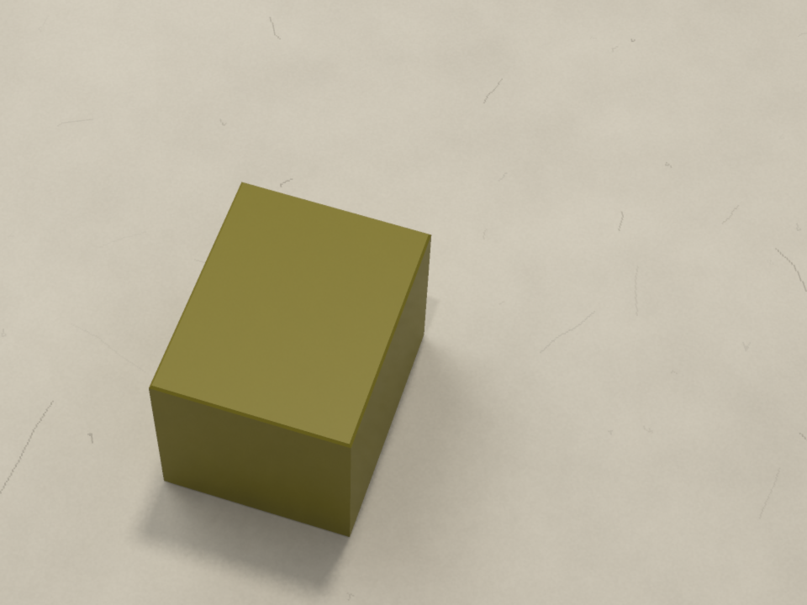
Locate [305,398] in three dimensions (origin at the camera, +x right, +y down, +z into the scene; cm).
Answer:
(-2.1, 2.1, 41.2)

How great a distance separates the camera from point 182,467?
440 mm

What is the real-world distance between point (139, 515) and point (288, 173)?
104mm

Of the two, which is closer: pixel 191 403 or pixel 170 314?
pixel 191 403

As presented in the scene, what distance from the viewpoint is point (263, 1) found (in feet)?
1.738

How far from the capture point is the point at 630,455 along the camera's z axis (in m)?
0.458

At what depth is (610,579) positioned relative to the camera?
0.440 m

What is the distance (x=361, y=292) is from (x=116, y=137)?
0.358 feet

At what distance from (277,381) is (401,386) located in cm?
5.2

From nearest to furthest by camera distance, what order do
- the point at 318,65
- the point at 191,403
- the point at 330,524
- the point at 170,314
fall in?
the point at 191,403
the point at 330,524
the point at 170,314
the point at 318,65

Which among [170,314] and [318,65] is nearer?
[170,314]

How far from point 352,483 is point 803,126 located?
17.1 centimetres

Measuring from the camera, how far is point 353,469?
0.418 m

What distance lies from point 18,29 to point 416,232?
0.491ft

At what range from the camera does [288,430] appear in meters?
0.409

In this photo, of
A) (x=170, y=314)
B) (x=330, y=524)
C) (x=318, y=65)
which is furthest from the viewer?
(x=318, y=65)

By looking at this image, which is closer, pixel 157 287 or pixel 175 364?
pixel 175 364

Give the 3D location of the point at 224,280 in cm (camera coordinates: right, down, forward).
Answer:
(-4.0, -0.5, 42.7)

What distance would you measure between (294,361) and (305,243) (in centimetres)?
3.1

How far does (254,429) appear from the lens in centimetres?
41.3

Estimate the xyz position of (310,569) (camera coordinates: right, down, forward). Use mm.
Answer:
(-21, 61, 439)

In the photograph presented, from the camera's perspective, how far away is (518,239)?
0.490 m

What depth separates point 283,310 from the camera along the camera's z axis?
42.3 centimetres
